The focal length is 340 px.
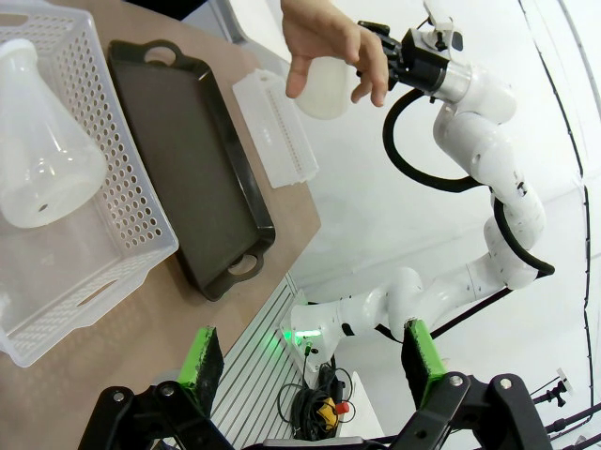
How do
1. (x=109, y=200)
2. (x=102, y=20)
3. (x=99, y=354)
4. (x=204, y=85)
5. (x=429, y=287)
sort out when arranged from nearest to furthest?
(x=99, y=354) < (x=109, y=200) < (x=102, y=20) < (x=204, y=85) < (x=429, y=287)

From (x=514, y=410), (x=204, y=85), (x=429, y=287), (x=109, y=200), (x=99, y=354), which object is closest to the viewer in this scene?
(x=514, y=410)

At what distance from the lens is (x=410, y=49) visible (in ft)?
1.416

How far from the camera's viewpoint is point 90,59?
27.4cm

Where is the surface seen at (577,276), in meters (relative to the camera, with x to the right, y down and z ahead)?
(1.628, 0.274, 1.505)

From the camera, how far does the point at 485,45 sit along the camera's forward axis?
126.2 cm

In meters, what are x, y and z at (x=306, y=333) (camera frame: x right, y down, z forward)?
(0.019, 0.310, 0.983)

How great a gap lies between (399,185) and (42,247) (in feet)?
5.396

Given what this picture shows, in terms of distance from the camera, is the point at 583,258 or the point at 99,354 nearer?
the point at 99,354

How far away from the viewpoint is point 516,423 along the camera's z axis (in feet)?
0.226

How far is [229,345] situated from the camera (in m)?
0.474

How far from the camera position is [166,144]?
468mm

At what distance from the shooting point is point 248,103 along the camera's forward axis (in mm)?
737

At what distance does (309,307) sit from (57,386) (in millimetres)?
850

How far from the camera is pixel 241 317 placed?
1.724 feet

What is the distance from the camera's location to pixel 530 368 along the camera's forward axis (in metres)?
1.788

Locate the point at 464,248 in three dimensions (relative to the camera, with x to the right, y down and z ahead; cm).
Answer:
(90.3, 10.7, 172.4)

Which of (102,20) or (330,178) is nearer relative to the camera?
(102,20)

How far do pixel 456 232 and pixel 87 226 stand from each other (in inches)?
69.35

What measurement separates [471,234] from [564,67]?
1.045 m

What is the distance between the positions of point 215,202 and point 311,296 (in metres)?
1.565

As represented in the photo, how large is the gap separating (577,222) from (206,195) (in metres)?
1.877
